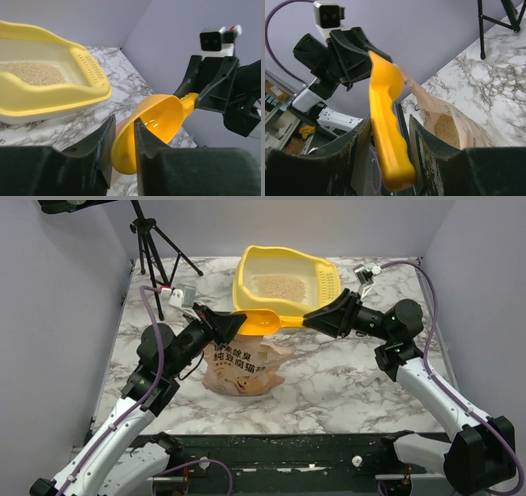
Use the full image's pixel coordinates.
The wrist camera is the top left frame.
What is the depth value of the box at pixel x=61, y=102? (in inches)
The distance from the camera to the box at pixel x=61, y=102 is 16.1 inches.
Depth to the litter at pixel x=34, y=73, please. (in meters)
The camera sees the litter at pixel x=34, y=73 at a depth of 0.518 meters.
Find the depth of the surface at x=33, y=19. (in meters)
The camera is separated from the surface at x=33, y=19 by 0.554 meters.
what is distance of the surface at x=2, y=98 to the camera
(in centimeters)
The estimated depth of the surface at x=2, y=98 from the camera is 32.4 centimeters.
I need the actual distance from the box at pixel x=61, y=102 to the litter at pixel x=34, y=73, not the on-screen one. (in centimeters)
The Euclidean distance from the box at pixel x=61, y=102 to the litter at pixel x=34, y=73 measures 19.8 centimeters.
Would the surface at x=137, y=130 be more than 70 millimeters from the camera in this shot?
yes
